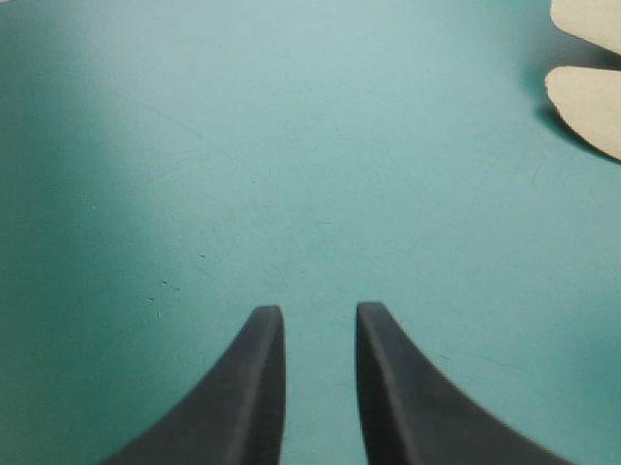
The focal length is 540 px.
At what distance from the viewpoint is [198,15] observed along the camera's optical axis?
562mm

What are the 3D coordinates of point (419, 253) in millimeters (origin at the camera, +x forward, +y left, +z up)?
(366, -74, -14)

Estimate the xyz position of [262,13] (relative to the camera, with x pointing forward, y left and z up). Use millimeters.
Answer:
(564, 51, 234)

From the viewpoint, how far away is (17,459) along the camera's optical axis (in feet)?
0.951

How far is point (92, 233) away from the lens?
1.255ft

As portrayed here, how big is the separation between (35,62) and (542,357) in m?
0.497

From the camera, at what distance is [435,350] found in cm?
32.2

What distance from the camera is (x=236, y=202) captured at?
40.0cm

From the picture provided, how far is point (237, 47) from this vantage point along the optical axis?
52.5 centimetres

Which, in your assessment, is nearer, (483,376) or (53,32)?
(483,376)

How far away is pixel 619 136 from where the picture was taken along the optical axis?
399mm

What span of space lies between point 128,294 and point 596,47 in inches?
18.95

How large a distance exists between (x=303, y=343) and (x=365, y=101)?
0.773 feet

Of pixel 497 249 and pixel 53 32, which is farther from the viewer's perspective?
pixel 53 32

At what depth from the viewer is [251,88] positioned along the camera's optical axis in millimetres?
485

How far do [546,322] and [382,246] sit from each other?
0.364 feet

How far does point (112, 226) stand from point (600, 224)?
0.344m

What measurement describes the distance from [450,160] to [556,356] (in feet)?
0.552

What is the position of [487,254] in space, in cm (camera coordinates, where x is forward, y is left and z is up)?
(36.5, -12.0, -1.5)

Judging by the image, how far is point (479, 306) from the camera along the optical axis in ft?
1.116
